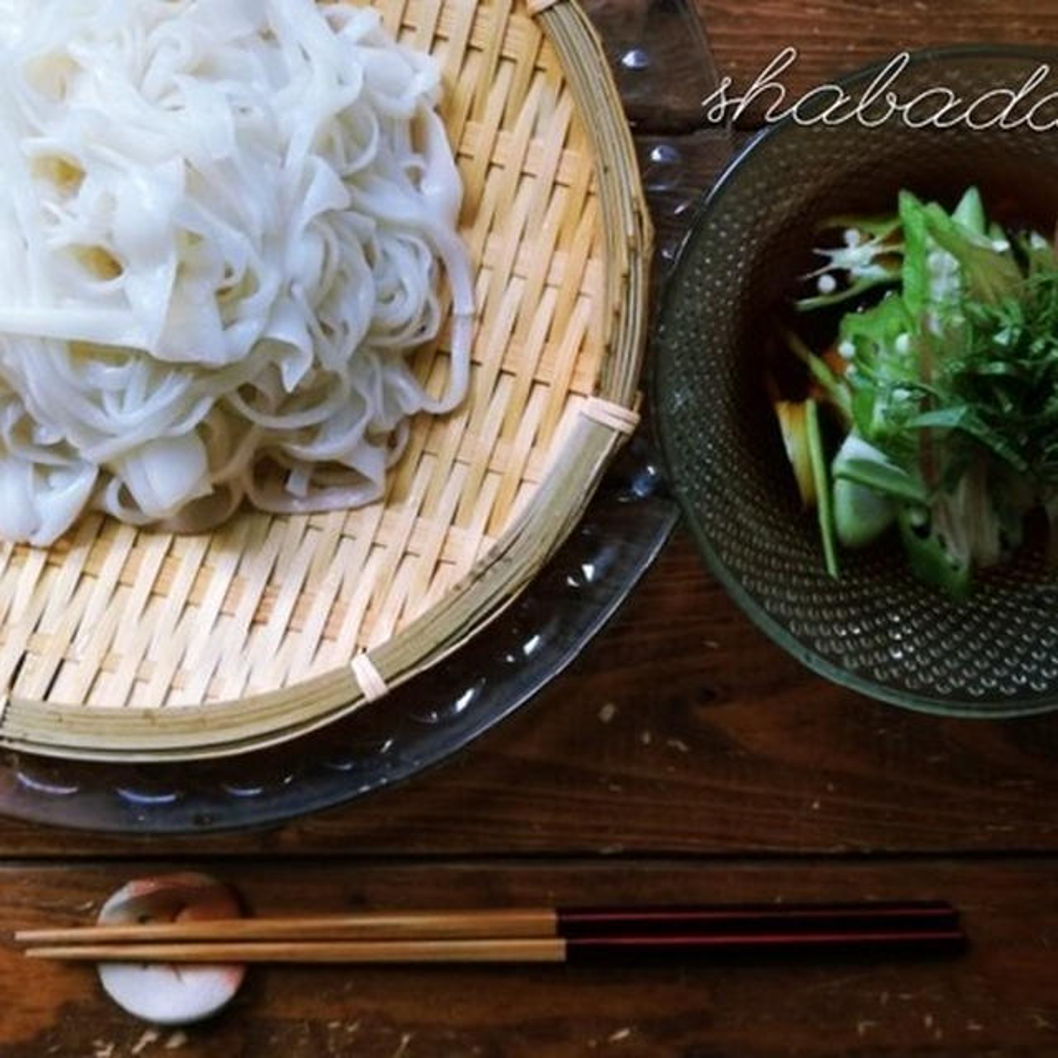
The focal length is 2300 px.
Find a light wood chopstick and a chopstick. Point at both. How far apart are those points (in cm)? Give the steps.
Light wood chopstick: pixel (514, 946), depth ≈ 56.0 cm
Chopstick: pixel (511, 934), depth ≈ 56.1 cm
Gap across the image ≈ 0.3 cm
Depth gap = 56.1 - 56.0 = 0.1 cm
Total distance = √(gap across the image² + depth gap²) = √(0.3² + 0.1²) = 0.3 cm
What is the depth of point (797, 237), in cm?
53.7
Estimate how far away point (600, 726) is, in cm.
56.7
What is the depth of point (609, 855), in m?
0.569
